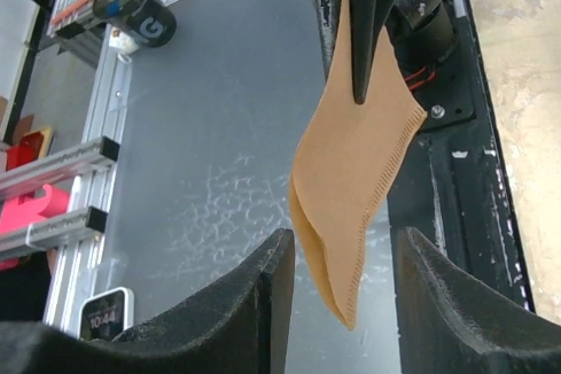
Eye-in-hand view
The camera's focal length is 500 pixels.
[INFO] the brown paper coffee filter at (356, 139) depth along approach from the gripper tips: 1.7 inches.
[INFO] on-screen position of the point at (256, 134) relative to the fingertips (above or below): Above.
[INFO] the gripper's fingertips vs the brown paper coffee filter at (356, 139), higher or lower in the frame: Lower.
